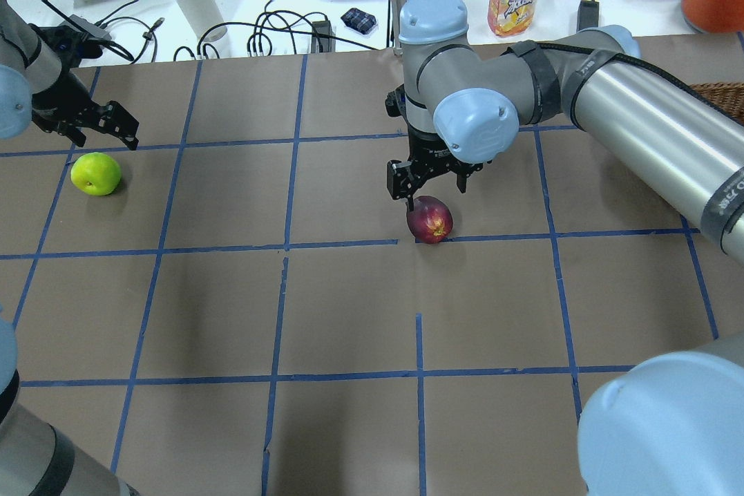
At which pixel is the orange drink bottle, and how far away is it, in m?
(505, 18), 1.153 m
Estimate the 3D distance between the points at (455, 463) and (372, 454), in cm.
12.8
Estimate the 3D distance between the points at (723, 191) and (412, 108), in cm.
37.2
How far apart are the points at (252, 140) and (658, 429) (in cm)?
95.1
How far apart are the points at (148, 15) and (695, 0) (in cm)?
137.4
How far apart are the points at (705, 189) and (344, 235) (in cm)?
64.4
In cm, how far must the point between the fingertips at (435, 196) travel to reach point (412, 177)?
7.6
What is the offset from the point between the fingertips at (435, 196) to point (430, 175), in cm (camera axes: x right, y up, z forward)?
-1.3, 2.2, -7.6
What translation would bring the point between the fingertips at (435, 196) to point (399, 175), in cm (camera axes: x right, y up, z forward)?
-5.7, 2.1, -9.4
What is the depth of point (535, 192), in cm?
90.8
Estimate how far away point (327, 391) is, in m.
0.781
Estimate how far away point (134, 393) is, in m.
0.800
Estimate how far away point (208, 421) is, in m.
0.771
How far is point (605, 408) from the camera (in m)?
0.235
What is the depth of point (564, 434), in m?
0.737
